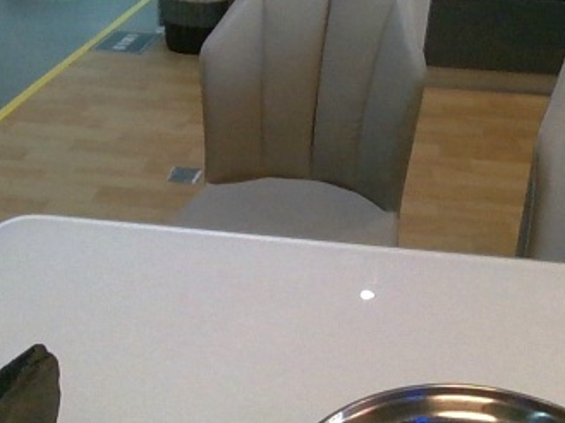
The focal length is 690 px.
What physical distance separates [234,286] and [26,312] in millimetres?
214

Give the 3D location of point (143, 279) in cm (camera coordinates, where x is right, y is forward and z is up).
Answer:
(-15.0, 73.9, -7.4)

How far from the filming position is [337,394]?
595 millimetres

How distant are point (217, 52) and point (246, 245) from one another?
725 millimetres

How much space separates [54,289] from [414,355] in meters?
0.38

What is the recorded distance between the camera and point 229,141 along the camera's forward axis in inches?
60.67

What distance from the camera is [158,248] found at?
794 millimetres

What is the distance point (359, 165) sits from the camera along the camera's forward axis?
4.979 feet

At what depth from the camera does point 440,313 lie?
70.1 centimetres

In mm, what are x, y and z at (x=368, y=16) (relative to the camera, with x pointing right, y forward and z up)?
(168, 1351, 380)

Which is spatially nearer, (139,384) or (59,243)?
(139,384)

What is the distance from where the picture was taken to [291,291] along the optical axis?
2.385ft

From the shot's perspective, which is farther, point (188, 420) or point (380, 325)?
point (380, 325)

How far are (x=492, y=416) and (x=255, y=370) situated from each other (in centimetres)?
28.0

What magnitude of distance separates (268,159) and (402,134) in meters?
0.34

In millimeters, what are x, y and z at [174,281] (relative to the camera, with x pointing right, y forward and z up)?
(-117, 737, -75)

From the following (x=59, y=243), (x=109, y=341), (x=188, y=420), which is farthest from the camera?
(x=59, y=243)

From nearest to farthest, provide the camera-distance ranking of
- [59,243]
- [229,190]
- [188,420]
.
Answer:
[188,420] → [59,243] → [229,190]

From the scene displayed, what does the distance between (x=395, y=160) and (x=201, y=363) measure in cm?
88.7

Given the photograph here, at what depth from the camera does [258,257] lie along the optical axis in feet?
2.57

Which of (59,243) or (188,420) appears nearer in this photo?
(188,420)

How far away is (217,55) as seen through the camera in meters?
1.43

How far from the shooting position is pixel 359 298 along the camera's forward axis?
28.37 inches
